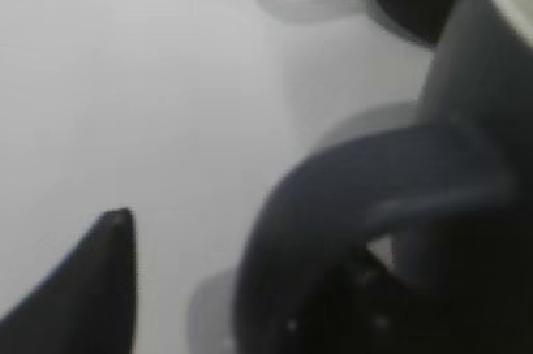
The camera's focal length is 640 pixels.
- Cam view up-or-down from the gripper's centerline for the cup seen at 524,120: up
- the cup seen at 524,120 sideways distance from gripper (centimetres): right by 4.0
